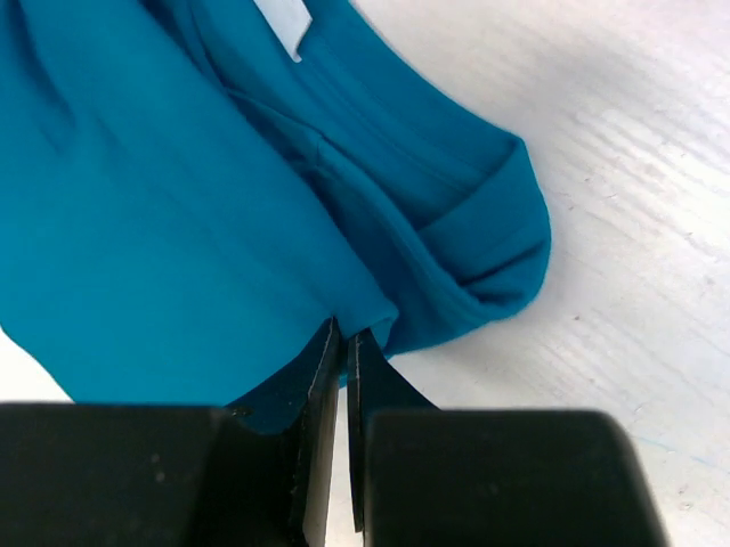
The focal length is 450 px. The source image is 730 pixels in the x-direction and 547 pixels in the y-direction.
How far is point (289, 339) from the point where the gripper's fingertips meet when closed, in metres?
0.028

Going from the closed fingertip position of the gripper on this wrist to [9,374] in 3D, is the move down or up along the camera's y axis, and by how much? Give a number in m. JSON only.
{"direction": "down", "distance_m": 0.041}

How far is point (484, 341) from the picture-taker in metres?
0.160

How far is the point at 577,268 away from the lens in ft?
0.462

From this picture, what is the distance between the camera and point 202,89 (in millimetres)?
146

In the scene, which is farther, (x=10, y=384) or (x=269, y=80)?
(x=10, y=384)

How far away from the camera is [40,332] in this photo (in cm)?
19.9

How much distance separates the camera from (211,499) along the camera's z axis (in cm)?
3.3

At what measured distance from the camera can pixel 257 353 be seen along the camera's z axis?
0.173 m

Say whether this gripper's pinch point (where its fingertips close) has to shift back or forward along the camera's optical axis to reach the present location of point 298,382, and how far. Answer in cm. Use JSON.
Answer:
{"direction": "back", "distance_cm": 5.9}

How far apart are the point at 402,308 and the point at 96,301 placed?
0.130 metres

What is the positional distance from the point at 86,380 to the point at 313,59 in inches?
6.77

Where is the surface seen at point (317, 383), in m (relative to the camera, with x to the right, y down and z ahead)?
(-0.010, 0.021, 0.090)

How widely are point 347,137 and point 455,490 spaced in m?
0.131

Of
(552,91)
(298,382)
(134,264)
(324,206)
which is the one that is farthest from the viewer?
(134,264)

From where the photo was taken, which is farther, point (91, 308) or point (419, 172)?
point (91, 308)

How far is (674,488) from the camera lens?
0.504 ft

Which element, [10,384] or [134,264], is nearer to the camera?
[134,264]

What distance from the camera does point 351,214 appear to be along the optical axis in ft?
0.493

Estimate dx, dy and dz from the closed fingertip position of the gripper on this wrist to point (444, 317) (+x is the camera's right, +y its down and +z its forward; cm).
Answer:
(3.3, -0.4, 0.1)

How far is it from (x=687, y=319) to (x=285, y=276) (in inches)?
5.02

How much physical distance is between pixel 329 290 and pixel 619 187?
9.2cm

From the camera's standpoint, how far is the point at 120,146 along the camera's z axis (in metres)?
0.162

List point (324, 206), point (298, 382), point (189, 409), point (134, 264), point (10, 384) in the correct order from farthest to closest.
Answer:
point (10, 384) > point (134, 264) > point (324, 206) > point (298, 382) > point (189, 409)

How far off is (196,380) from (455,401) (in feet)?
0.350

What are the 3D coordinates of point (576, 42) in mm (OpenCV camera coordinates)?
(58, -65, 121)

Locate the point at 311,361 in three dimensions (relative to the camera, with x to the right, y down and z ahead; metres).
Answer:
(-0.012, 0.019, 0.103)
